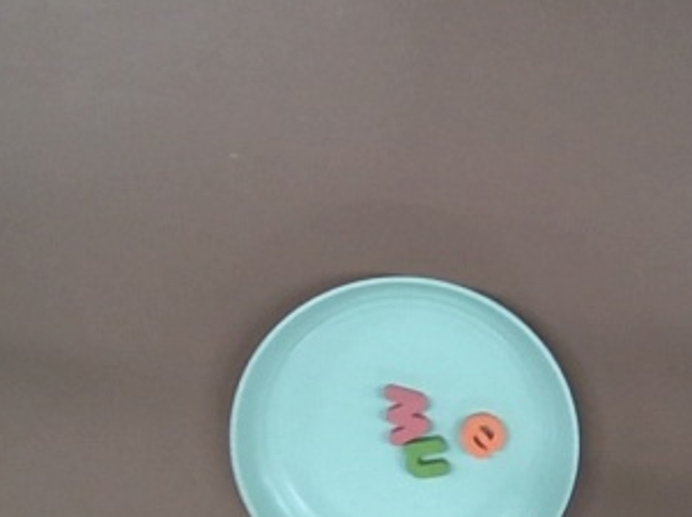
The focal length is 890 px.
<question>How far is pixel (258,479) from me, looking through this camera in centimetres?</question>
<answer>52.3 cm.</answer>
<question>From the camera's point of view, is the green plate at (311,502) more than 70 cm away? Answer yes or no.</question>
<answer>No.</answer>
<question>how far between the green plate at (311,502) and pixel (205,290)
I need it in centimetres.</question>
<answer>14.1 cm.</answer>
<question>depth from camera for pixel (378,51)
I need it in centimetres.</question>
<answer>49.4 cm.</answer>
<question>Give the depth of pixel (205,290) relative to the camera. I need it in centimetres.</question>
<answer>52.9 cm.</answer>
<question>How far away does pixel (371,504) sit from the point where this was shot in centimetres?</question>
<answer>52.6 cm.</answer>
